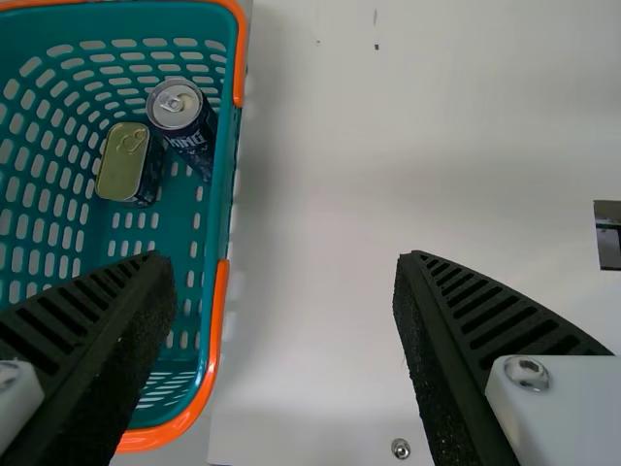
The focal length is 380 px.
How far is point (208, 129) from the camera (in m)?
0.368
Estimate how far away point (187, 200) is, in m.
0.494
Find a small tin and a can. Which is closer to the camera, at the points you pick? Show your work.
Small tin: pixel (132, 159), depth ~ 45.7 cm
Can: pixel (184, 116), depth ~ 35.0 cm
Comparison: 35.0 < 45.7
Closer: can
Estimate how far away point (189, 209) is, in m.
0.491
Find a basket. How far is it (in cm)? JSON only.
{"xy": [82, 63], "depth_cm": 41.6}
